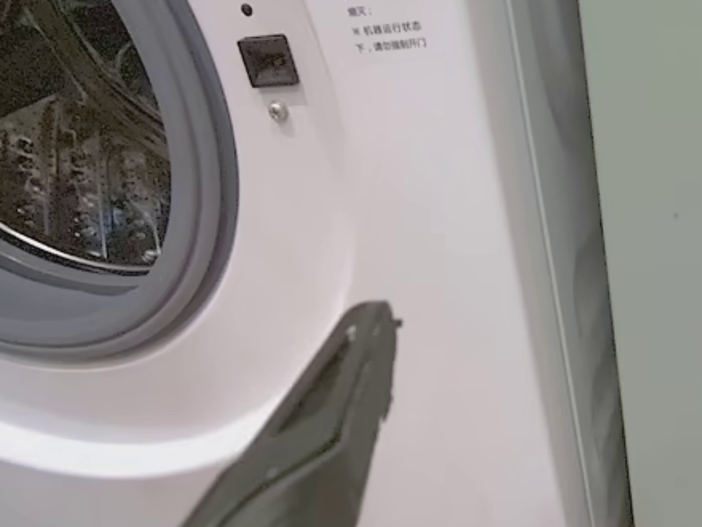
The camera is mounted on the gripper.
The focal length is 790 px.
point (125,487) z-depth (mm)	559
the washing machine at (388,181) depth from viewpoint (mm)	341
